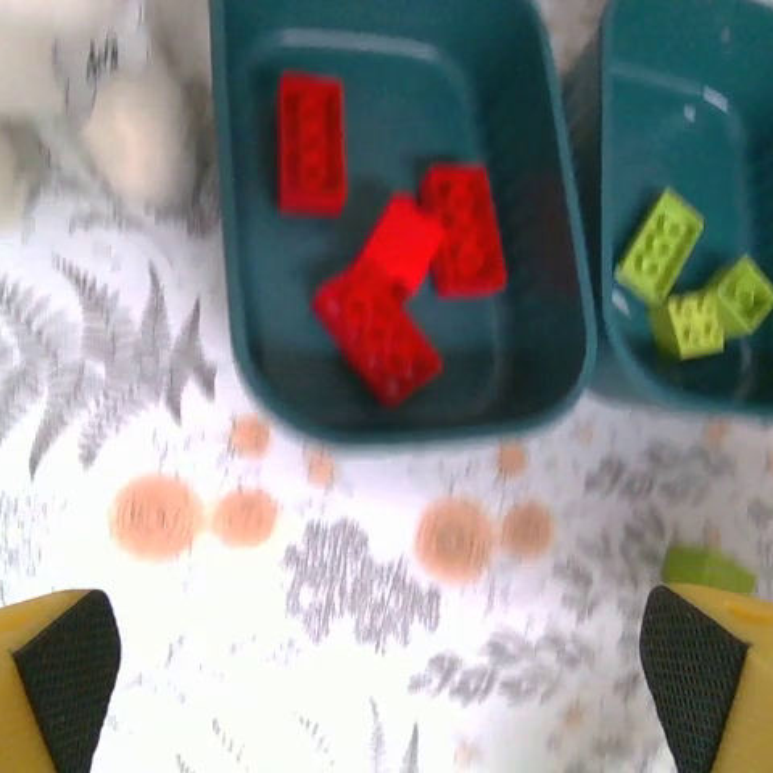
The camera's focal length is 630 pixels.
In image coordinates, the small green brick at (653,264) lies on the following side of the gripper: right.
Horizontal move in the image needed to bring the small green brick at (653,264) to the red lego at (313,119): left.
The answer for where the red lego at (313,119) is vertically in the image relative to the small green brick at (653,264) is up.
